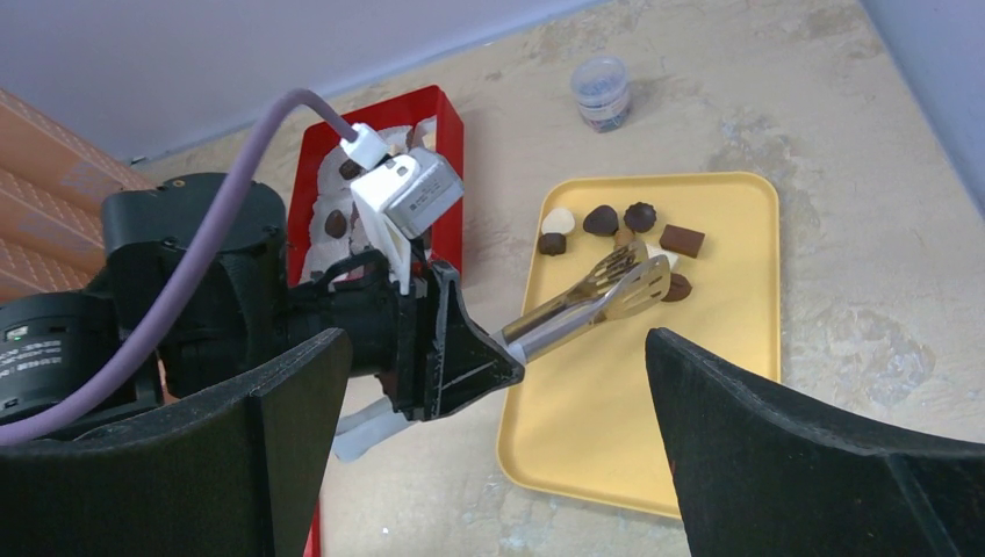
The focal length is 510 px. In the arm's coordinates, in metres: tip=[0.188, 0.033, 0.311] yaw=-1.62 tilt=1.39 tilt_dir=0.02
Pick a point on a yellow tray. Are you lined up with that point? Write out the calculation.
Yellow tray: at (580, 451)
Where the gripper would land if lowered straight down: (632, 471)
Gap right in the picture ≈ -0.041 m
Gap up in the picture ≈ 0.017 m
Picture right, in the arm's axes = (cos(yaw), sin(yaw)) = (cos(-1.62), sin(-1.62)) = (-0.049, -0.999)
Picture up, in the arm's axes = (-sin(yaw), cos(yaw)) = (0.999, -0.049)
Move = gap right × picture right + gap up × picture up = -0.041 × (-0.049, -0.999) + 0.017 × (0.999, -0.049) = (0.019, 0.040) m
Target = tip + move = (0.188, 0.033) + (0.019, 0.040) = (0.207, 0.073) m
Length of the move = √(0.019² + 0.040²) = 0.044 m
Lined up (within 0.02 m)? 0.044 ≥ 0.02, so no
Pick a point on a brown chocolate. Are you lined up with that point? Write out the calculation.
Brown chocolate: at (682, 240)
Where the gripper would land if lowered straight down: (632, 471)
Gap right in the picture ≈ 0.070 m
Gap up in the picture ≈ 0.191 m
Picture right, in the arm's axes = (cos(yaw), sin(yaw)) = (cos(-1.62), sin(-1.62)) = (-0.049, -0.999)
Picture up, in the arm's axes = (-sin(yaw), cos(yaw)) = (0.999, -0.049)
Move = gap right × picture right + gap up × picture up = 0.070 × (-0.049, -0.999) + 0.191 × (0.999, -0.049) = (0.187, -0.079) m
Target = tip + move = (0.188, 0.033) + (0.187, -0.079) = (0.375, -0.046) m
Length of the move = √(0.187² + (-0.079)²) = 0.203 m
Lined up (within 0.02 m)? 0.203 ≥ 0.02, so no
